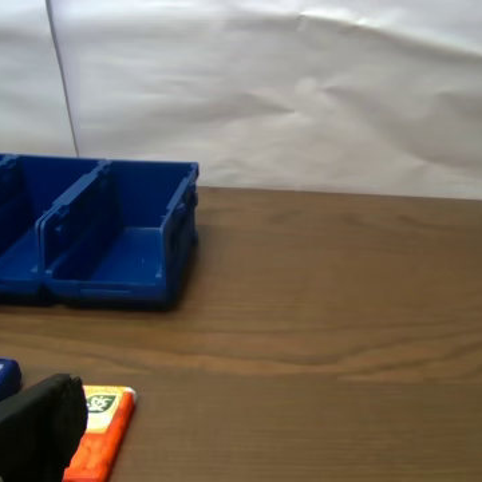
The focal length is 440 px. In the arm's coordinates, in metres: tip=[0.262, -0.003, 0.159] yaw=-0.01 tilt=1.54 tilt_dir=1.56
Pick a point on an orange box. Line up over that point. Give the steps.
Orange box: pixel (106, 411)
Where the gripper would land: below the picture
Gap right in the picture: about -0.110 m
Gap up in the picture: about 0.107 m
Picture right, in the arm's axes = (cos(yaw), sin(yaw)) = (cos(-0.01), sin(-0.01)) = (1.000, -0.010)
Picture up, in the arm's axes = (-sin(yaw), cos(yaw)) = (0.010, 1.000)
Move = gap right * picture right + gap up * picture up = -0.110 * (1.000, -0.010) + 0.107 * (0.010, 1.000) = (-0.109, 0.108) m
Goal = tip + move = (0.262, -0.003) + (-0.109, 0.108) = (0.153, 0.105) m
Length of the move = sqrt((-0.109)^2 + 0.108^2) = 0.153 m
Already lined up (within 0.02 m)? 0.153 >= 0.02, so no
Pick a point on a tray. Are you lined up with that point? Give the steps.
Tray: pixel (121, 255)
Where the gripper would land: below the picture
Gap right in the picture: about -0.173 m
Gap up in the picture: about 0.304 m
Picture right, in the arm's axes = (cos(yaw), sin(yaw)) = (cos(-0.01), sin(-0.01)) = (1.000, -0.010)
Picture up, in the arm's axes = (-sin(yaw), cos(yaw)) = (0.010, 1.000)
Move = gap right * picture right + gap up * picture up = -0.173 * (1.000, -0.010) + 0.304 * (0.010, 1.000) = (-0.170, 0.306) m
Goal = tip + move = (0.262, -0.003) + (-0.170, 0.306) = (0.092, 0.303) m
Length of the move = sqrt((-0.170)^2 + 0.306^2) = 0.350 m
Lined up (within 0.02 m)? 0.350 >= 0.02, so no
